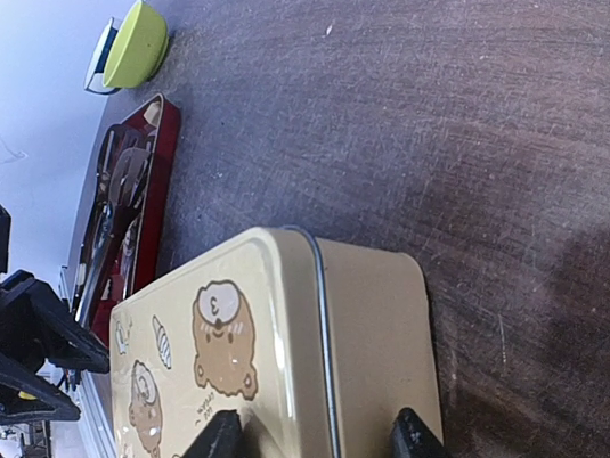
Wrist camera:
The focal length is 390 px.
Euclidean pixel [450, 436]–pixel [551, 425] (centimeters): 3.5
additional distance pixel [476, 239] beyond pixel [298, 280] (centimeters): 2.8
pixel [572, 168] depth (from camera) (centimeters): 9.5
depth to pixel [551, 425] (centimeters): 8.7
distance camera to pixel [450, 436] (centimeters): 11.0
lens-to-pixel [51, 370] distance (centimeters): 61.7
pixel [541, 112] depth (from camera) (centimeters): 10.4
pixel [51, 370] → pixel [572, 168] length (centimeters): 83.5
